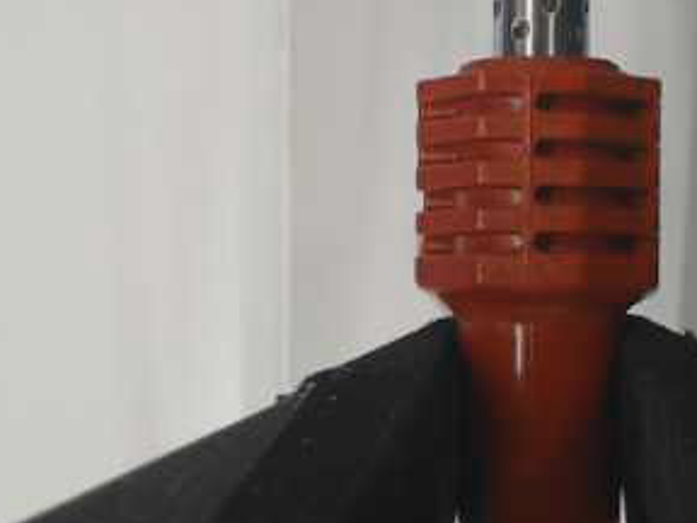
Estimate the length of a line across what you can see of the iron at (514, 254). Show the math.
Physical size ≈ 2.3 cm
Edges: (417, 254), (657, 254)
Size in the image = 657 − 417 = 240 px
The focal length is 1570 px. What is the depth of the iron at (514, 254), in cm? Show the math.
Depth = focal length × physical size / size in the image = 1570 × 2.3 / 240 = 15.0 cm
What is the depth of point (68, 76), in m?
0.213
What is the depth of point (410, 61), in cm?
21.7
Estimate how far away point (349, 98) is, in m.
0.217
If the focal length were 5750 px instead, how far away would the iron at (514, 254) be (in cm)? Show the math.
Depth = focal length × physical size / size in the image = 5750 × 2.3 / 240 = 55.1 cm
